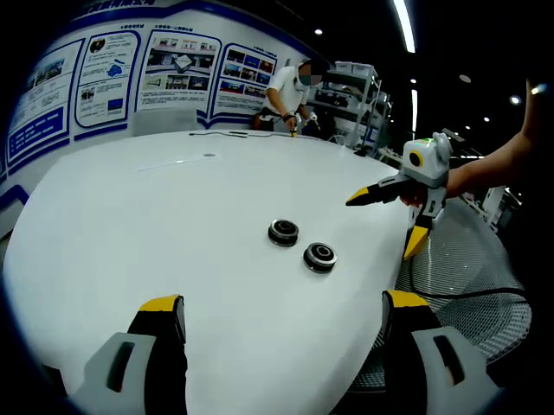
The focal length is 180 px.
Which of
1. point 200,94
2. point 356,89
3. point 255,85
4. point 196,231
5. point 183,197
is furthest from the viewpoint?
point 356,89

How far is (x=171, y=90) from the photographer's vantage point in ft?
4.712

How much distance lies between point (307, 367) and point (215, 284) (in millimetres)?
123

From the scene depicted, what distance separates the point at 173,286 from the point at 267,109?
1.751 m

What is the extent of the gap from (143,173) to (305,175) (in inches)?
17.93

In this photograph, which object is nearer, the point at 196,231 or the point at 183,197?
the point at 196,231

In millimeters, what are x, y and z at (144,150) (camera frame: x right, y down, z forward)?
(-507, -232, 512)

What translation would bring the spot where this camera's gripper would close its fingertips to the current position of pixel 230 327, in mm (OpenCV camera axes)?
(-50, 45, 22)

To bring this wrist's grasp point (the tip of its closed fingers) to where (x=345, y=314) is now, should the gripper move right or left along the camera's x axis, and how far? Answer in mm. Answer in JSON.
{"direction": "right", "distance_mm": 67}

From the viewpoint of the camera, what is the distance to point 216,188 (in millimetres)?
356

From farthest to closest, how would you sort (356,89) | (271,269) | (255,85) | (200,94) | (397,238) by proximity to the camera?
(356,89) → (255,85) → (200,94) → (397,238) → (271,269)

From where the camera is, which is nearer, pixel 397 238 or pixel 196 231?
pixel 196 231

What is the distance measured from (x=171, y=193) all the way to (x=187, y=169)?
0.452 ft

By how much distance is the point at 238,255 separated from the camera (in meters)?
0.218

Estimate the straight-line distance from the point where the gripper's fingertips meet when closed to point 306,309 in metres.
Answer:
0.073

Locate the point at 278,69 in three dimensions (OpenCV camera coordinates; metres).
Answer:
(-0.053, -2.292, 2.284)

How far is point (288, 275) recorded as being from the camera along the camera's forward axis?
0.209 metres

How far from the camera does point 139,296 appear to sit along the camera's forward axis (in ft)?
0.423

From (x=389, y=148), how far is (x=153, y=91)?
18.778 ft

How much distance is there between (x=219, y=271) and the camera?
0.190 meters

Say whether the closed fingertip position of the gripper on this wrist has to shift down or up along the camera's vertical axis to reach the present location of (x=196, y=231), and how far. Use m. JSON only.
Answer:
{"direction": "up", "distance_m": 0.032}

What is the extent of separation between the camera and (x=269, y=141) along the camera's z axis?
0.974 metres

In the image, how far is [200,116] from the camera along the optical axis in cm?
192.1

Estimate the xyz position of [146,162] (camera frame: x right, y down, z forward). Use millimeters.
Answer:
(-389, -143, 410)

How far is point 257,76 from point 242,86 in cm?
30.3

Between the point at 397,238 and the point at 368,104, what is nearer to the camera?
the point at 397,238

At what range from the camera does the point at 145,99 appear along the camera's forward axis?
4.179 feet
